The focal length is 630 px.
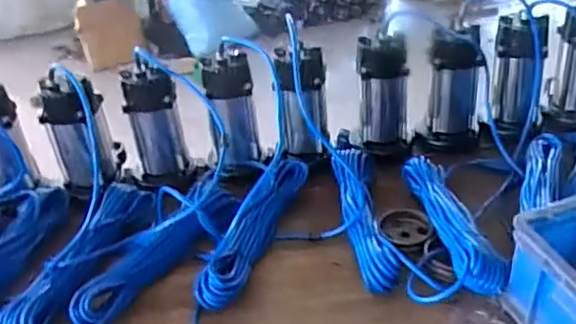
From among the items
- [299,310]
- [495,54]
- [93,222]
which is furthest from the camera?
[495,54]

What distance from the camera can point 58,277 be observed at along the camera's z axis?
3.172ft

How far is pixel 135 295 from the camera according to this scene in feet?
3.183

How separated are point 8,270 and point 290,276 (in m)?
0.484

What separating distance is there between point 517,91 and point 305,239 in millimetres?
508

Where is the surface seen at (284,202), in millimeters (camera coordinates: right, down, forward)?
(-7, 71, 1127)

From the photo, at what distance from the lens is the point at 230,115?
1195 mm

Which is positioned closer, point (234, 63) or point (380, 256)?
point (380, 256)

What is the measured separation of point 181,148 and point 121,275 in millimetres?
324

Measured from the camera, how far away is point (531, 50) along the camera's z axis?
116.0cm

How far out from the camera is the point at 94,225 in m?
1.064

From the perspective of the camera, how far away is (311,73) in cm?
114.4

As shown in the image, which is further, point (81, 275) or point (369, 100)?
point (369, 100)

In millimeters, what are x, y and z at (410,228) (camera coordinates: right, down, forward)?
(201, 110, 1044)

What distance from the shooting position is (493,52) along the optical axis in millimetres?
1194

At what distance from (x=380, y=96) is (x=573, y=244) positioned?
482 millimetres

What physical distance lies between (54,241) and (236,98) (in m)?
0.409

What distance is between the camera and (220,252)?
953mm

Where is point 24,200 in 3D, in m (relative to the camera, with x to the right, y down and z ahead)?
(-0.492, 0.071, 1.186)

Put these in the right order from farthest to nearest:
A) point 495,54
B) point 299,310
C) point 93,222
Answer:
point 495,54
point 93,222
point 299,310

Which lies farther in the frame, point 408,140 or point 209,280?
point 408,140

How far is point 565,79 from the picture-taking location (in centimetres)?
126.4

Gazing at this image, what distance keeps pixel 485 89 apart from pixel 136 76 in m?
0.650
